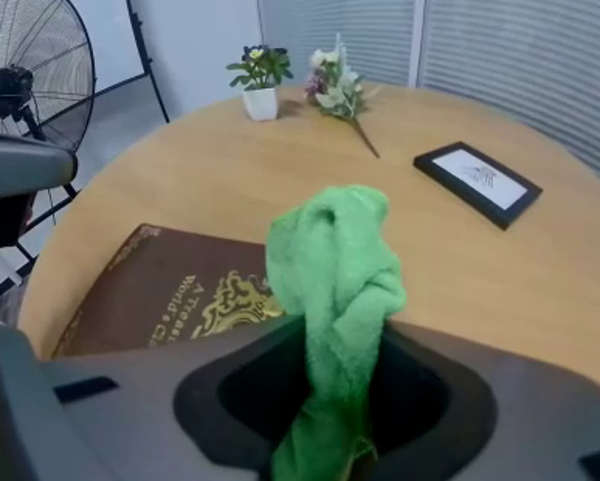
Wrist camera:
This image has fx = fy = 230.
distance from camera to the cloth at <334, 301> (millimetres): 103
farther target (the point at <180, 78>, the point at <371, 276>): point at <180, 78>
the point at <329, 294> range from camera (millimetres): 104
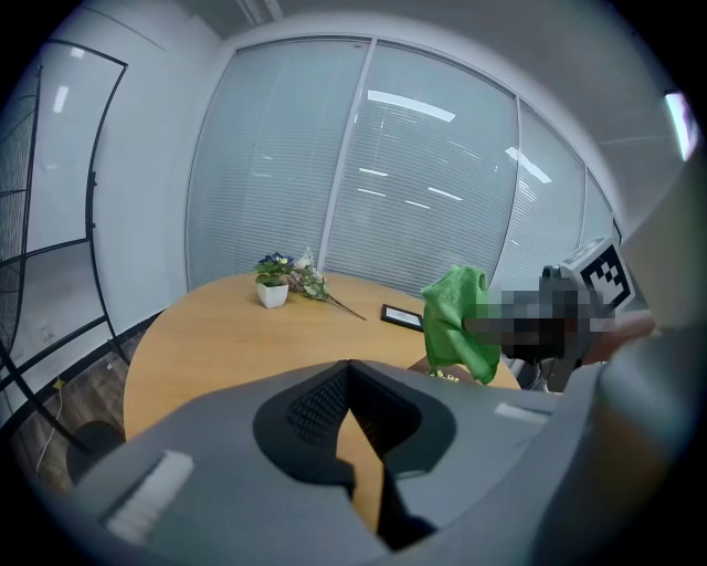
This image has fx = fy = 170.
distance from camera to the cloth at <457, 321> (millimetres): 172
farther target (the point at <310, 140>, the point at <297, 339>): point at <310, 140>
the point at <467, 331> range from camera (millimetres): 169
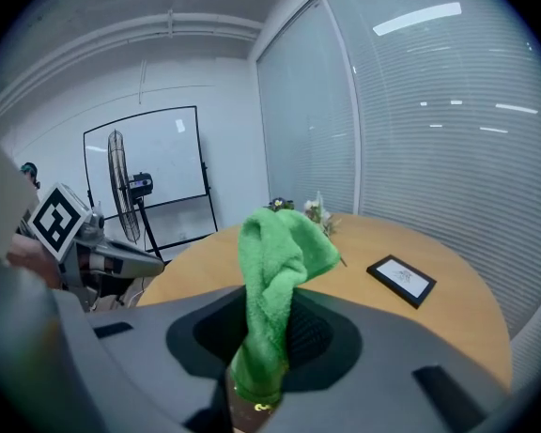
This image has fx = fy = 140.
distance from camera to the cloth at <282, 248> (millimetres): 97
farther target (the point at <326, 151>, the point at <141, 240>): point at <141, 240>
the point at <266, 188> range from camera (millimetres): 1626
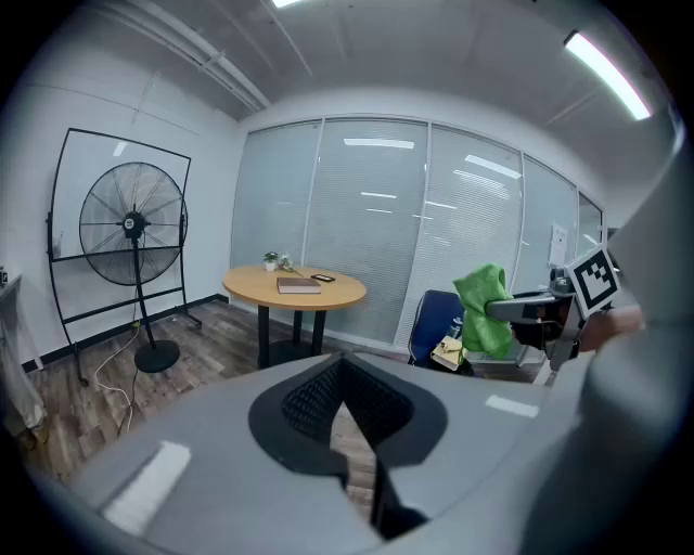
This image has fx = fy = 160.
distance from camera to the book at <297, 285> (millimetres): 817
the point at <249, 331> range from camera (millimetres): 1527
